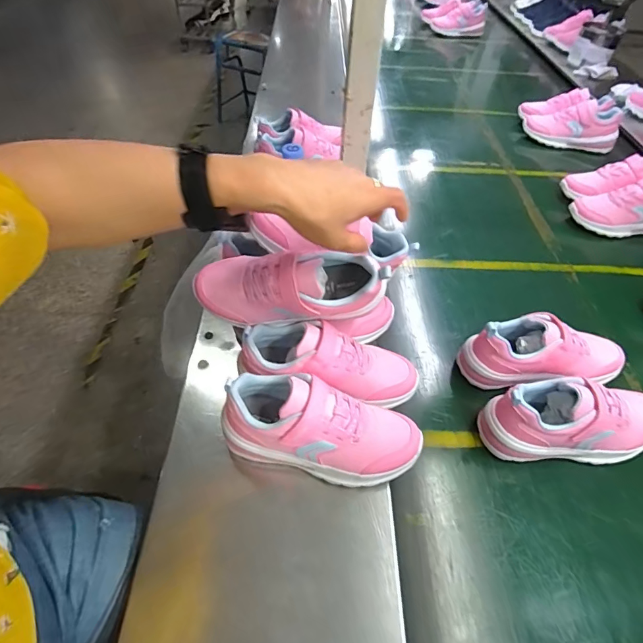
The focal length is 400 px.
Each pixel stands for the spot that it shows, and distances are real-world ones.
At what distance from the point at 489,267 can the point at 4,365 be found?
1.680 metres

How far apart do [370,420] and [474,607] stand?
0.221 m

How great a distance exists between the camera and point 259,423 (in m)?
0.441

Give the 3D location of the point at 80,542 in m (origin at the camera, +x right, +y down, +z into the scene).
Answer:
(-0.262, 0.241, 0.441)

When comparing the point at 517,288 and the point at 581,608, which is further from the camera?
the point at 517,288

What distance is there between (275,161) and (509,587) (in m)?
0.501

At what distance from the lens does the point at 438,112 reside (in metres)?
1.288

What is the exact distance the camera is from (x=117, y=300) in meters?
1.704

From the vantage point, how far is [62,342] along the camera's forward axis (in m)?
1.569

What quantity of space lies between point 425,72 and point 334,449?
61.45 inches

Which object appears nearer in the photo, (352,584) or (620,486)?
(352,584)

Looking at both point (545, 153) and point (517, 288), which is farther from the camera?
point (545, 153)

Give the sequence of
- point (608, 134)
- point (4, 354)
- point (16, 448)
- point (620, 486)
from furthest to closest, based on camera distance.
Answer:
point (4, 354) > point (16, 448) > point (608, 134) > point (620, 486)

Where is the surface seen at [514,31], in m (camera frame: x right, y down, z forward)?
(0.972, -1.456, 2.035)

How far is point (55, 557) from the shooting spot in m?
0.426

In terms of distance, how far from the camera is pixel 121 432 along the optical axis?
4.323 ft

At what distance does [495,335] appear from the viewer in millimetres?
539

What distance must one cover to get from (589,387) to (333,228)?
383 millimetres

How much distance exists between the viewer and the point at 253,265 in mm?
481

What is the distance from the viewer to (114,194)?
0.295 metres

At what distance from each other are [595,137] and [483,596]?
1181mm

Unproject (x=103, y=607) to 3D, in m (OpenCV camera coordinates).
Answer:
(-0.228, 0.299, 0.423)

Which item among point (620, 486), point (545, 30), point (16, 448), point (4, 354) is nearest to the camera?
point (620, 486)
